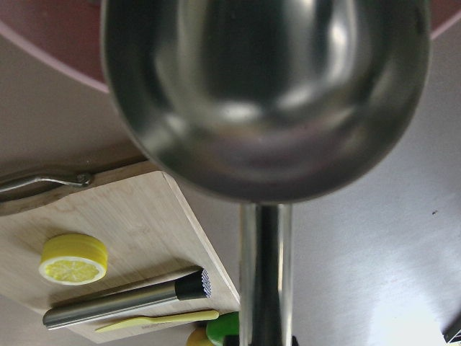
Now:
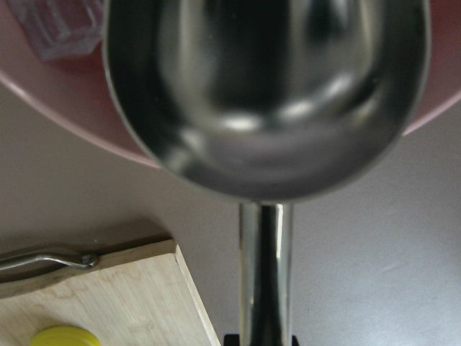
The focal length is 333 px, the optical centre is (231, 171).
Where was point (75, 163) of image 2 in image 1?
[56, 91]
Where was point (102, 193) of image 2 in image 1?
[87, 118]
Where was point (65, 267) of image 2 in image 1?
[63, 185]
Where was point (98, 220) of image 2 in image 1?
[87, 143]
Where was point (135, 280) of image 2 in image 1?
[129, 194]
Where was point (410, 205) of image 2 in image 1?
hidden
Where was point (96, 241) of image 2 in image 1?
[87, 161]
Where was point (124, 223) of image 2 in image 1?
[111, 144]
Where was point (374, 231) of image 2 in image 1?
hidden
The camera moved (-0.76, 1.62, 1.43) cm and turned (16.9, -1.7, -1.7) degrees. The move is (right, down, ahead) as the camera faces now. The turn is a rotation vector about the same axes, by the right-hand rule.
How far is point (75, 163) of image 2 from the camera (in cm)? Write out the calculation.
Same point in image 1: (56, 91)
Lens distortion: small
Corrected for the turn = (56, 91) rotated by (-16.9, 1.7, 1.7) degrees = (74, 186)
Disparity in y = 186 - 163 = 23 px
Pixels from centre = 186 - 171 = 15 px
Depth = (focal length * move down - pixels from centre * move ahead) / disparity = (333 * 1.62 - 15 * 1.43) / 23 = (539.46 - 21.45) / 23 = 518.01 / 23 = 22.5 cm
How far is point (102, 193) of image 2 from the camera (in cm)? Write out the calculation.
Same point in image 1: (87, 118)
Lens distortion: small
Corrected for the turn = (87, 118) rotated by (-16.9, 1.7, 1.7) degrees = (99, 213)
Disparity in y = 213 - 193 = 20 px
Pixels from centre = 213 - 171 = 42 px
Depth = (focal length * move down - pixels from centre * move ahead) / disparity = (333 * 1.62 - 42 * 1.43) / 20 = (539.46 - 60.06) / 20 = 479.4 / 20 = 24.0 cm
